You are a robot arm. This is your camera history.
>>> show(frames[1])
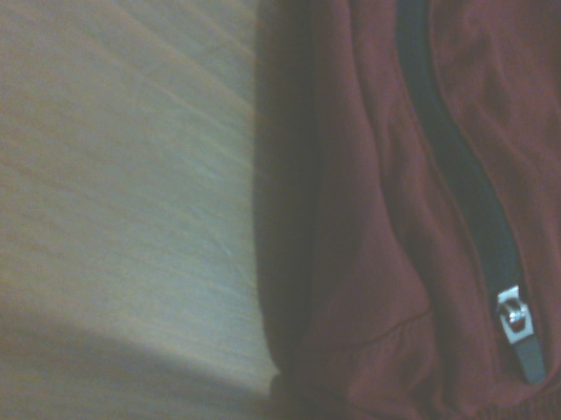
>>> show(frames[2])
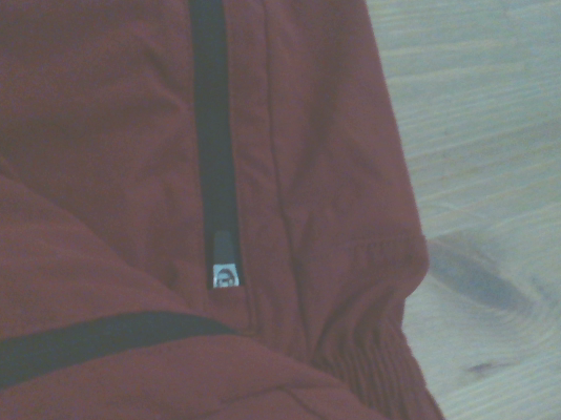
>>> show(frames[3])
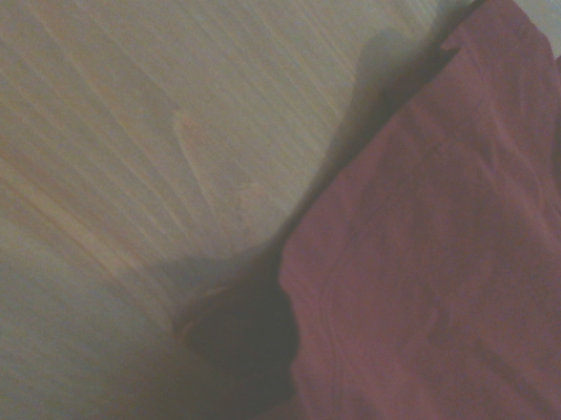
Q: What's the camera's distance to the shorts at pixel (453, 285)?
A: 208mm.
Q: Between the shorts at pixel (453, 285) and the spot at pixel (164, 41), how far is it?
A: 121mm.
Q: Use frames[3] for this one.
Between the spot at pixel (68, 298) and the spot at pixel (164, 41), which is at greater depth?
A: The spot at pixel (164, 41).
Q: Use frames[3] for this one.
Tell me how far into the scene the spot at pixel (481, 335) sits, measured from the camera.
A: 212mm.
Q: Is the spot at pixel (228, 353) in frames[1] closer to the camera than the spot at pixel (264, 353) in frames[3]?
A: Yep.
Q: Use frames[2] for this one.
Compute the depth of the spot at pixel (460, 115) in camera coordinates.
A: 227mm.
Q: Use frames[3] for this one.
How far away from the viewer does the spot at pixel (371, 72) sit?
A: 210mm.
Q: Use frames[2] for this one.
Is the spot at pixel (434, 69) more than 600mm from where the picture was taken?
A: Nope.
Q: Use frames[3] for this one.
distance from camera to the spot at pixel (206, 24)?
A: 160mm.
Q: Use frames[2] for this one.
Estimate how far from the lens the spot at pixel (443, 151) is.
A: 221mm.
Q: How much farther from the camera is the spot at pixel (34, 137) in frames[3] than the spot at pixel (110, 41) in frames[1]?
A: 22mm.
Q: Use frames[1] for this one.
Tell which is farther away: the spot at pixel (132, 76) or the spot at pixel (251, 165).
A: The spot at pixel (251, 165).
